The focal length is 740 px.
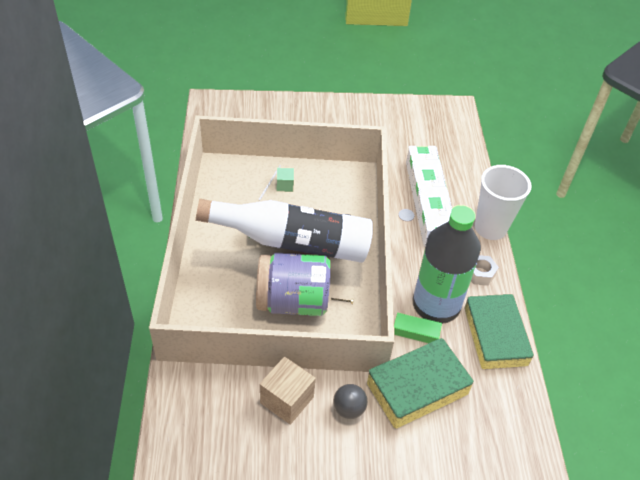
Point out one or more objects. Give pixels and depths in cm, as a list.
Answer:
- nut (487, 266): 107.5 cm
- jar (293, 284): 95.5 cm

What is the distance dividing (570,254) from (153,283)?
1180 millimetres

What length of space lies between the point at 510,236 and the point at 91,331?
124.1 centimetres

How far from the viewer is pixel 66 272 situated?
1.288 m

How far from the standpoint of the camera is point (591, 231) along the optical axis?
7.178ft

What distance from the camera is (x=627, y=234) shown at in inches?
86.11

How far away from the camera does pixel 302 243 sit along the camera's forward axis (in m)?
0.971

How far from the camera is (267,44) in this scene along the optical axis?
8.909 feet

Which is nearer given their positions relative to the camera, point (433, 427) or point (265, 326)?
point (433, 427)

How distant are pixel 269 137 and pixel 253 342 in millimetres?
393

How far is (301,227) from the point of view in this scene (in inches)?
37.95

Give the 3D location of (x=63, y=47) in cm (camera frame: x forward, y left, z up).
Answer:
(125.1, 43.5, 32.6)

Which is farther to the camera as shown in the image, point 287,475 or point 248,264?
point 248,264

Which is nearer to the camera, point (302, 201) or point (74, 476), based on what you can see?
point (302, 201)

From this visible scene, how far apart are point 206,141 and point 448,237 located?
46.9 centimetres

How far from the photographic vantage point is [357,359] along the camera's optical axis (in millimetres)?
940

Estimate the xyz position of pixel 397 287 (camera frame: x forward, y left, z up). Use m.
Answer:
(1.054, -0.111, -0.068)

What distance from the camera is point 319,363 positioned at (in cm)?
95.0
